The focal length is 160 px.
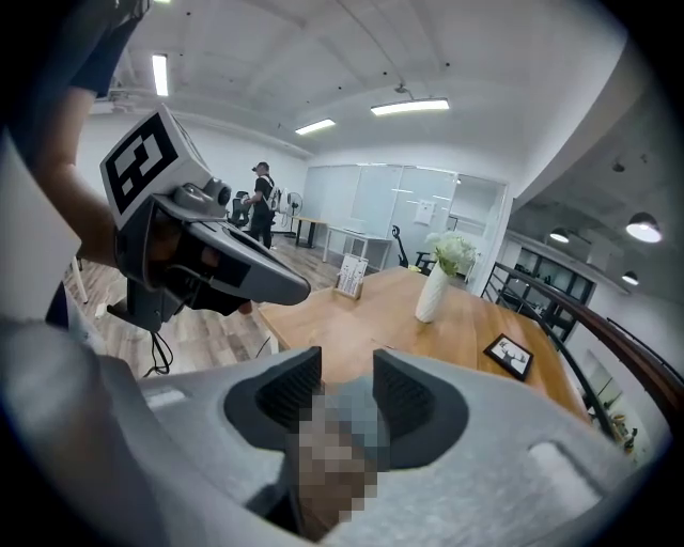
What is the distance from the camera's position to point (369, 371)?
290 millimetres

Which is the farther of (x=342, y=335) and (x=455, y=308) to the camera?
(x=455, y=308)

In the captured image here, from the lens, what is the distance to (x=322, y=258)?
3719mm

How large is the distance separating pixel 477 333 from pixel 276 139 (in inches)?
220.00

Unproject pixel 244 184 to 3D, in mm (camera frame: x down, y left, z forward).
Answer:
(-2411, 2830, 3801)

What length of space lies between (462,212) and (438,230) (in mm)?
1047

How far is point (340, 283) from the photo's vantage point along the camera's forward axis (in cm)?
59.1

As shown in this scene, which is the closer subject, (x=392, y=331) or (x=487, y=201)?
(x=392, y=331)

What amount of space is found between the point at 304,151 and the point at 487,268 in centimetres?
570.1

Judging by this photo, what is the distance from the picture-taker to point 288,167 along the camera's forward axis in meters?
4.465

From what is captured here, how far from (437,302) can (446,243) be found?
19.4cm

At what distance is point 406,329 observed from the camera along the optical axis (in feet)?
1.456

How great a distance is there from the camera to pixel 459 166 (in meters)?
2.382

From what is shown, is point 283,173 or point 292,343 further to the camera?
point 283,173

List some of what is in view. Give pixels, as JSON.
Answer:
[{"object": "notebook", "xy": [366, 411]}]

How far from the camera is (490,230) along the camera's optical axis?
2.693 metres

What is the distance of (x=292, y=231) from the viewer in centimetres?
519.4

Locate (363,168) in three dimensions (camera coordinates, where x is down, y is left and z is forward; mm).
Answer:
(-2526, -472, 3609)
